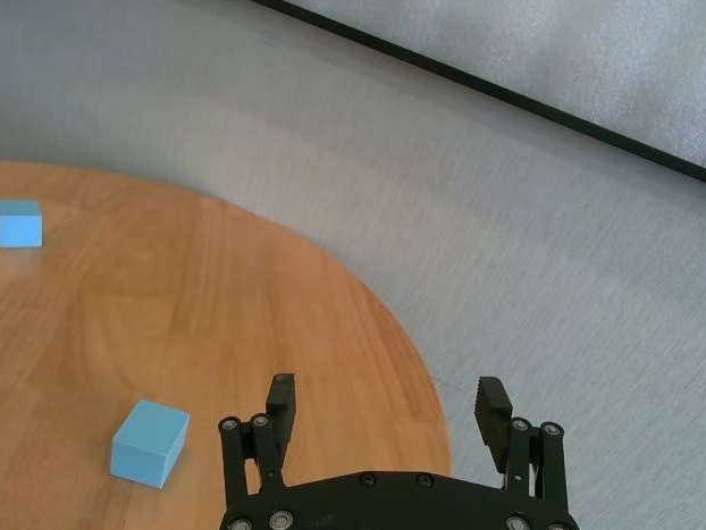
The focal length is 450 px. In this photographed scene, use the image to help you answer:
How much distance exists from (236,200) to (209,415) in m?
0.352

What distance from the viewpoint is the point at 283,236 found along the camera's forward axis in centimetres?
56.6

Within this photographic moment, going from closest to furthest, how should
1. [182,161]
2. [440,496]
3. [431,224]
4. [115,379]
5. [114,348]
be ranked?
[440,496] < [115,379] < [114,348] < [431,224] < [182,161]

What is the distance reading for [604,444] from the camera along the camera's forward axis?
0.577 metres

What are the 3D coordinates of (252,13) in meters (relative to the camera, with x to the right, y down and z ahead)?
(-0.112, -0.281, 0.498)

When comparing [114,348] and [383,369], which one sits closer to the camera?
[114,348]

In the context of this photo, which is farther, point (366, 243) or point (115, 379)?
point (366, 243)

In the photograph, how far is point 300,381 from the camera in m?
0.358

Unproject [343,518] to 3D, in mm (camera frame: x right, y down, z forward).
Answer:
(-2, 56, 97)

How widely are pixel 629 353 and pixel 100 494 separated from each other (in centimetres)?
54.5

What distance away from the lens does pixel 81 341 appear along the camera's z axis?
1.048ft

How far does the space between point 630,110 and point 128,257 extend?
493mm

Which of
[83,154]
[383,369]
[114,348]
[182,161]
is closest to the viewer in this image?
[114,348]

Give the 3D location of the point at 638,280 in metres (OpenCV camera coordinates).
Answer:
(0.317, 0.018, 0.491)

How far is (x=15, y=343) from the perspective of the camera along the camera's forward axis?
0.299 meters

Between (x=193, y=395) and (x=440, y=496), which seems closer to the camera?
(x=440, y=496)

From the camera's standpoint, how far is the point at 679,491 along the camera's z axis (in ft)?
1.880

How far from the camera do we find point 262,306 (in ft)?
1.398

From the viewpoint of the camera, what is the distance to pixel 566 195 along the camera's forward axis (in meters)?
0.479

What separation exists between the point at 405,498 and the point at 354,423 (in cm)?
24.6

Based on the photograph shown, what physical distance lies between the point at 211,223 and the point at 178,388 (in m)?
0.263

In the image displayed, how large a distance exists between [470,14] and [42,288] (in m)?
0.446

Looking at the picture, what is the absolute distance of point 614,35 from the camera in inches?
15.71
